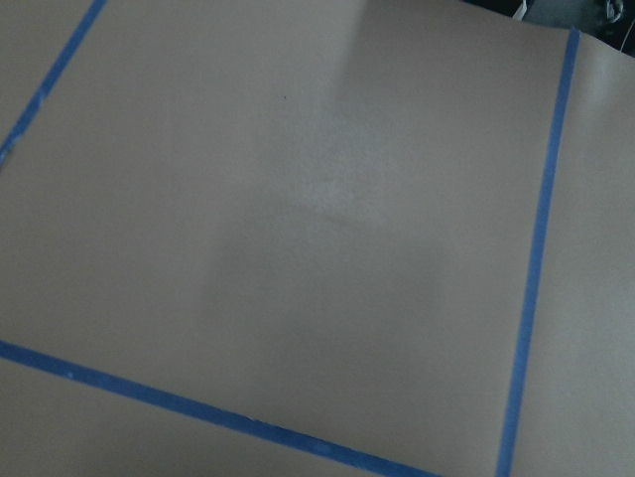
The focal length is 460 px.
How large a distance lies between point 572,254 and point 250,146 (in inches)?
10.44

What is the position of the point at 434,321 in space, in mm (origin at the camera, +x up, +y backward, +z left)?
(-61, -329, -83)

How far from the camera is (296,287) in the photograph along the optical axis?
325 millimetres

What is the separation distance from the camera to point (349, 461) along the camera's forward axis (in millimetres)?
294

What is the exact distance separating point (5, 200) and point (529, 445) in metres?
0.399

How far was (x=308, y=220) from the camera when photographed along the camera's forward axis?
1.121 feet

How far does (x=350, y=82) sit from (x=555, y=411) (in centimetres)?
29.3

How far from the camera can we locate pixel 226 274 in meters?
0.322

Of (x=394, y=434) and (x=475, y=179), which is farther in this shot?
(x=475, y=179)

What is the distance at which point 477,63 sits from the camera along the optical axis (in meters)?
0.406

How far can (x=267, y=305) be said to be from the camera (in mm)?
319

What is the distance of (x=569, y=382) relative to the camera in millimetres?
327

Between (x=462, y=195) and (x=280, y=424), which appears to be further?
(x=462, y=195)

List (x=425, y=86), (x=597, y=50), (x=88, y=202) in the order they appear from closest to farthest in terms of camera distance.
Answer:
(x=88, y=202) < (x=425, y=86) < (x=597, y=50)

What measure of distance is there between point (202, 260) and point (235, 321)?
0.160 feet

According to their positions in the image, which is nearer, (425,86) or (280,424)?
(280,424)

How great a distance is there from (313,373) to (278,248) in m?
0.090

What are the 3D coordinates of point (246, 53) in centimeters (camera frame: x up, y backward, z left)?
(15.2, -38.1, 6.0)

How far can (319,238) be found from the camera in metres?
0.338

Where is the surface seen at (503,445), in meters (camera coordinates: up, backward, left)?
(-0.140, -0.308, -0.124)

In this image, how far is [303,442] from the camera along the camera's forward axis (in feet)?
0.966

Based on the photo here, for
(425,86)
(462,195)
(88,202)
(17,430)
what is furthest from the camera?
(425,86)

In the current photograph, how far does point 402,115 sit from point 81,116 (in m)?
0.251
